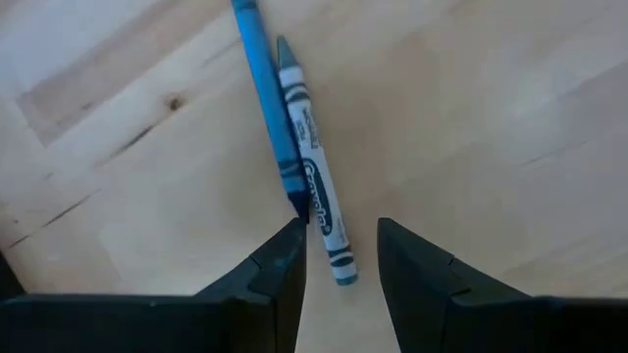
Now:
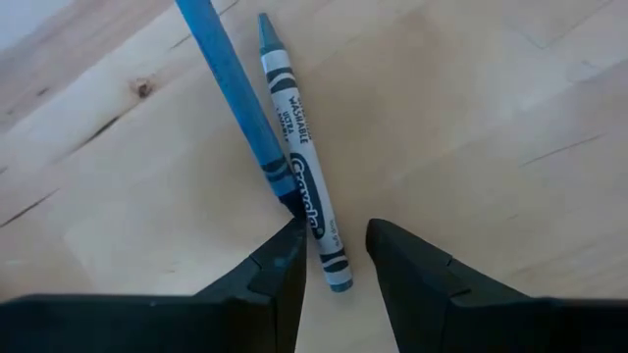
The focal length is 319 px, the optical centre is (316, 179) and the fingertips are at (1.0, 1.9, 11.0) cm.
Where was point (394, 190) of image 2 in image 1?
[395, 191]
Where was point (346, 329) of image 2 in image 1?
[351, 322]
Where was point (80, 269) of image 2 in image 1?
[112, 265]
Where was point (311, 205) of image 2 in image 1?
[320, 204]
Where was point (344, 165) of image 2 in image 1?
[350, 168]
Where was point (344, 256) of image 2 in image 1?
[349, 252]
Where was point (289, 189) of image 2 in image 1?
[299, 188]
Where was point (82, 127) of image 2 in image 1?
[120, 137]
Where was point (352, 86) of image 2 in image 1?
[357, 99]
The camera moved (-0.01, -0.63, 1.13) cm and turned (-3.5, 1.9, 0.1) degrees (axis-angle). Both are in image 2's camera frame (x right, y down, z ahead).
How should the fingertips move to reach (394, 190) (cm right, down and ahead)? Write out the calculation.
Match in image 1: (395, 191)
Lens distortion: small
Without the rotation = (395, 191) rotated by (3.5, -1.9, -0.1) degrees = (384, 171)
Parallax in y = 171 - 190 = -19 px
Pixels from centre = 171 - 179 = -8 px
Depth = (focal length * move down - pixels from centre * move ahead) / parallax = (319 * (-0.63) - (-8) * 1.13) / (-19) = (-200.97 - (-9.04)) / (-19) = -191.93 / (-19) = 10.1 cm
Right of the camera = (x - centre x) * depth / focal length = (394 - 316) * 10.1 / 319 = 2.5 cm
Down from the camera = (y - centre y) * depth / focal length = (190 - 179) * 10.1 / 319 = 0.3 cm
From the fingertips = (right, down, depth) - fingertips = (2.5, 0.3, 10.1) - (1.0, 1.9, 11.0) = (1.5, -1.6, -0.9) cm
Would the fingertips close on that exact spot? maybe
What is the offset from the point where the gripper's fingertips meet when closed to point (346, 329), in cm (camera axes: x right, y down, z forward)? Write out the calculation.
Match in image 1: (351, 322)
Lens distortion: small
Without the rotation = (351, 322) rotated by (3.5, -1.9, -0.1) degrees = (340, 299)
Parallax in y = 299 - 329 = -30 px
Pixels from centre = 299 - 179 = 120 px
Depth = (focal length * move down - pixels from centre * move ahead) / parallax = (319 * (-0.63) - 120 * 1.13) / (-30) = (-200.97 - 135.6) / (-30) = -336.57 / (-30) = 11.2 cm
Right of the camera = (x - centre x) * depth / focal length = (346 - 316) * 11.2 / 319 = 1.1 cm
Down from the camera = (y - centre y) * depth / focal length = (329 - 179) * 11.2 / 319 = 5.3 cm
From the fingertips = (right, down, depth) - fingertips = (1.1, 5.3, 11.2) - (1.0, 1.9, 11.0) = (0.1, 3.4, 0.2) cm
Would the fingertips close on that exact spot? no
